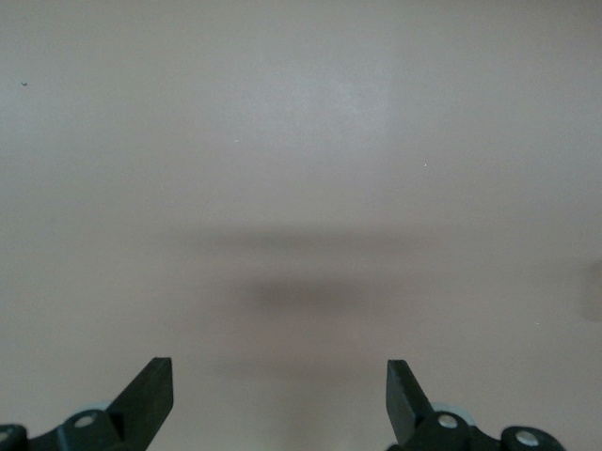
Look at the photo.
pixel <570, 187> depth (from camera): 0.530 metres
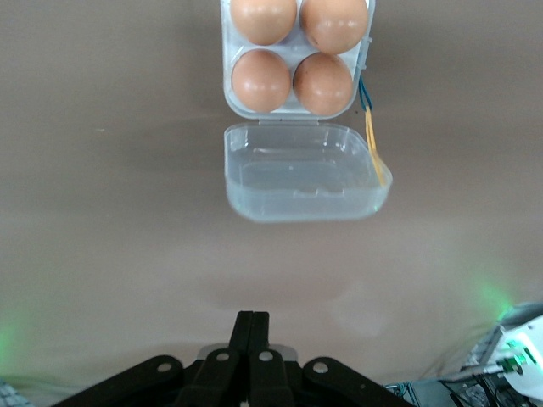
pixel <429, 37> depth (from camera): 0.276 metres
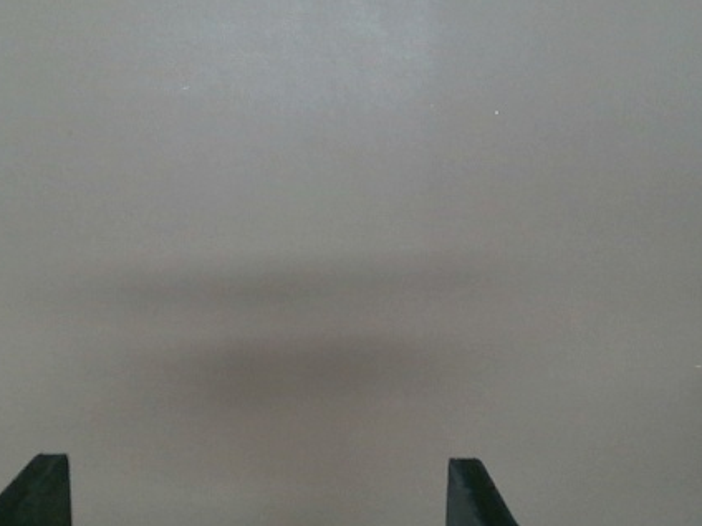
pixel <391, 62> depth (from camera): 0.560 metres
